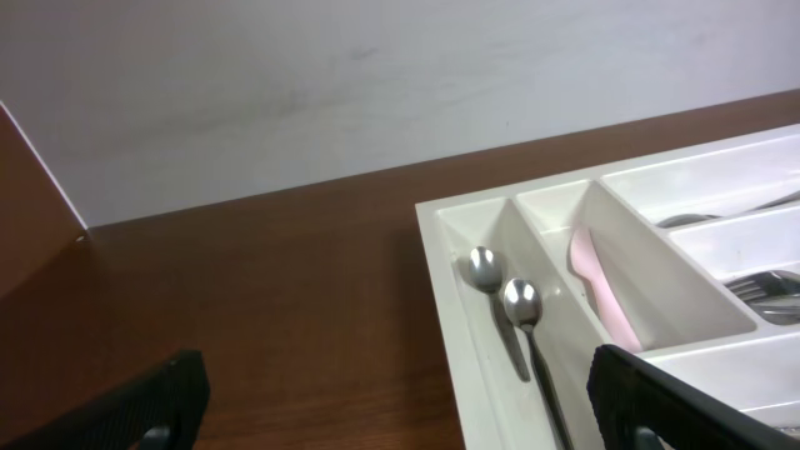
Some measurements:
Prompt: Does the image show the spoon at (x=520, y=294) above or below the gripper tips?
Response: above

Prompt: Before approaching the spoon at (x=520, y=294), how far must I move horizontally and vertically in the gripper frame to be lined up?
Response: 91 millimetres right, 111 millimetres down

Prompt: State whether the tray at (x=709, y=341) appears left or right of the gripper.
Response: right

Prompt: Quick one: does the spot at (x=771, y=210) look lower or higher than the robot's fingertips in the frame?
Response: higher

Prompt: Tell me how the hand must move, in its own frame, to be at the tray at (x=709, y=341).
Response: 171 millimetres right, 83 millimetres down, 101 millimetres forward

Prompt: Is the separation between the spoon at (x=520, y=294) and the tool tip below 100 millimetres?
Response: no

